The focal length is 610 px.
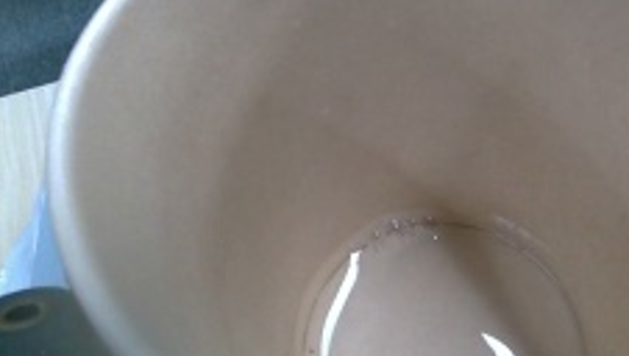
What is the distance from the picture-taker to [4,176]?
19.52 inches

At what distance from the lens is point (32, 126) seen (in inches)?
20.53

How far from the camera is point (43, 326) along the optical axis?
0.070 metres

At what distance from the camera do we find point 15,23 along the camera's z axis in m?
1.511

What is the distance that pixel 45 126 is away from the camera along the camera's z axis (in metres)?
0.521

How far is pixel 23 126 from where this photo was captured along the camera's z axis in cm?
52.2
